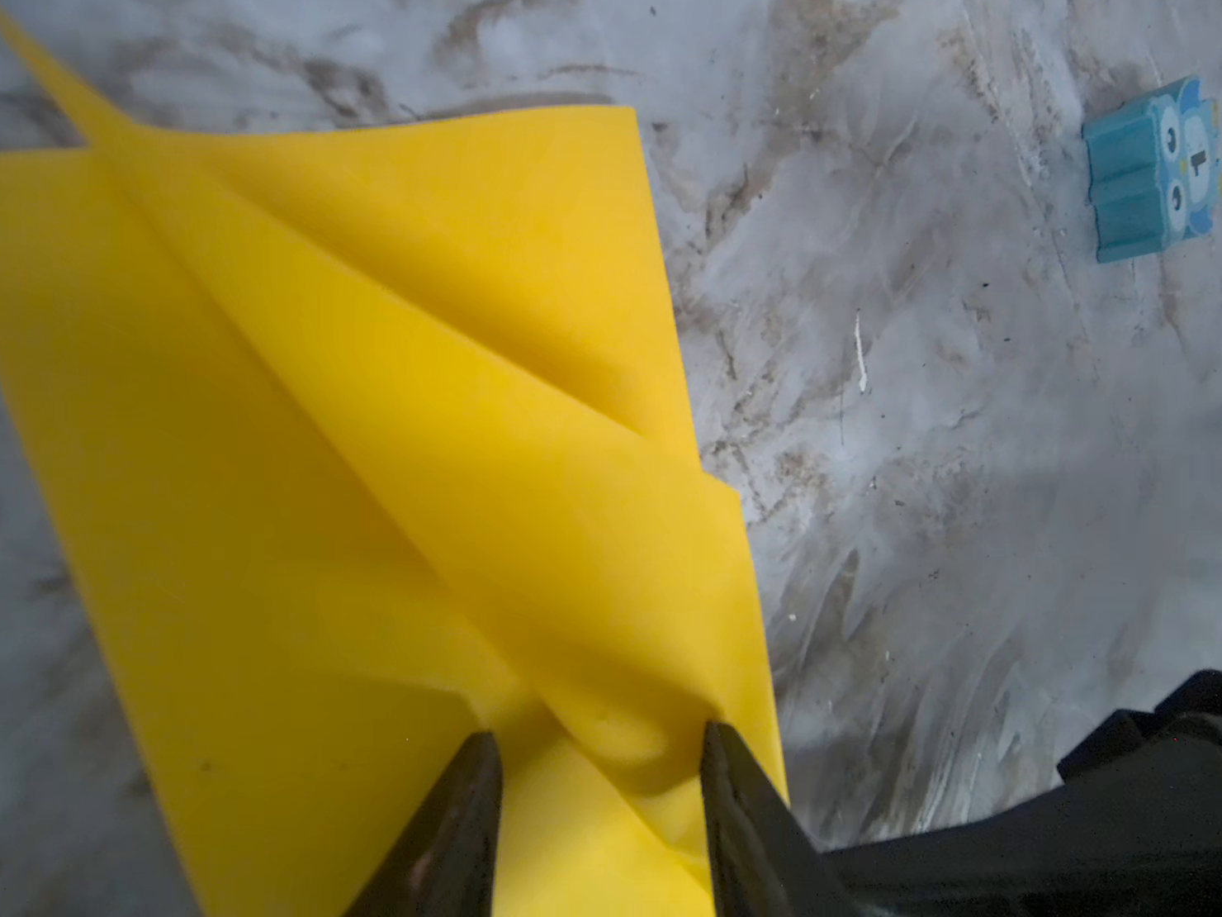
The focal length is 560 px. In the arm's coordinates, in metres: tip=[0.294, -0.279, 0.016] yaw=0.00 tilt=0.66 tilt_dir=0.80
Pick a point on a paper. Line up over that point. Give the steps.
Paper: pixel (600, 750)
Spot straight below the gripper: (567, 743)
Offset right in the image ≈ 0.006 m
Offset up in the image ≈ -0.002 m
Image right, in the arm's axes = (cos(yaw), sin(yaw)) = (cos(0.00), sin(0.00)) = (1.000, 0.000)
Image up, in the arm's axes = (-sin(yaw), cos(yaw)) = (0.000, 1.000)
Move = offset right · image right + offset up · image up = 0.006 · (1.000, 0.000) + (-0.002) · (0.000, 1.000) = (0.006, -0.002) m
Goal = tip + move = (0.294, -0.279) + (0.006, -0.002) = (0.300, -0.281) m
Length of the move = √(0.006² + (-0.002)²) = 0.006 m
Lined up before moving (within 0.02 m)? 0.006 < 0.02, so yes
